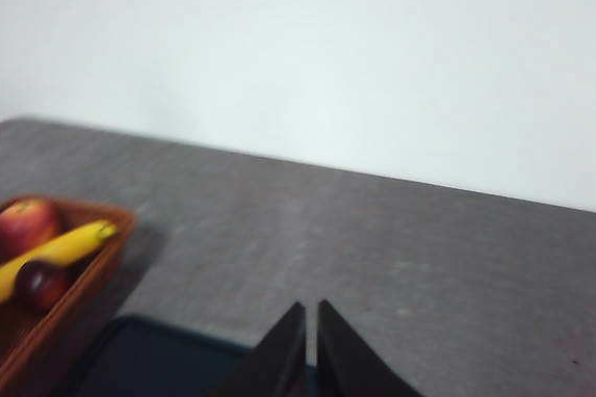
the black tray at (146,373) side-to-side offset from the jaws - 6.7 inches left
fingers to the black tray at (146,373) forward along the tool axis - 11.5 inches
gripper line to the black tray at (146,373), vertical (wrist cam) - 10.7 inches down
